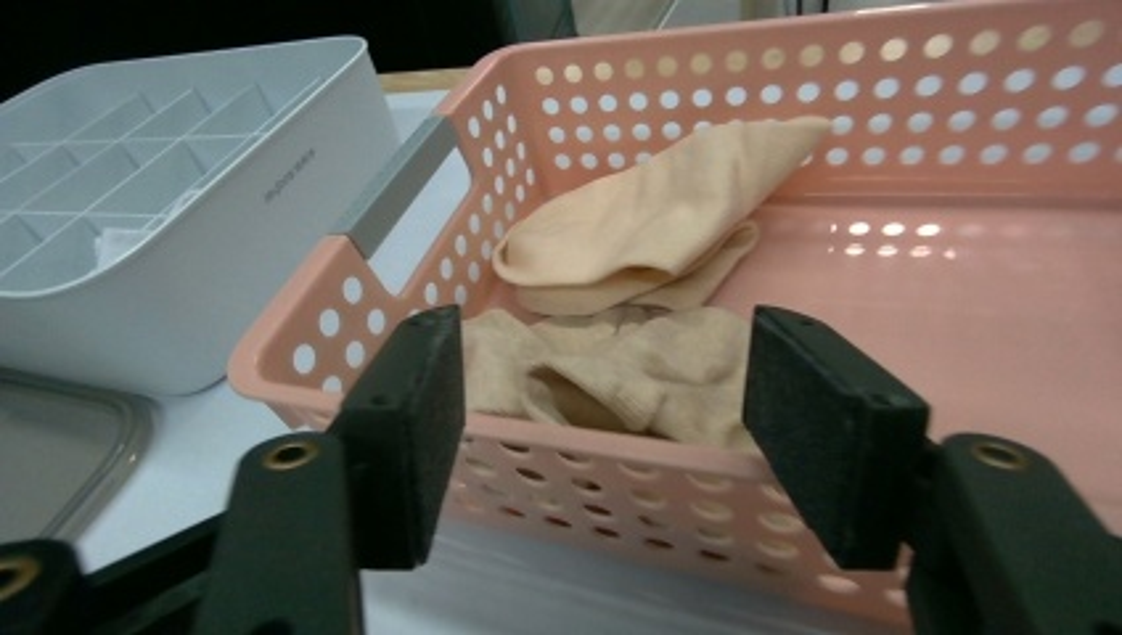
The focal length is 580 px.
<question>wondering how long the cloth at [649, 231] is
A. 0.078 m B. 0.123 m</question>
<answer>B</answer>
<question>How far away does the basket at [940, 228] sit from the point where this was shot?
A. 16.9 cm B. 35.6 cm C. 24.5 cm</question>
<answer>C</answer>
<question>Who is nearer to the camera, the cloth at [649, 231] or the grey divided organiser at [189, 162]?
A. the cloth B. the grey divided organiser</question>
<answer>A</answer>
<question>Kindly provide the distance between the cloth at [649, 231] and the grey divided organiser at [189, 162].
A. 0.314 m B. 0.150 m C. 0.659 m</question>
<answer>A</answer>
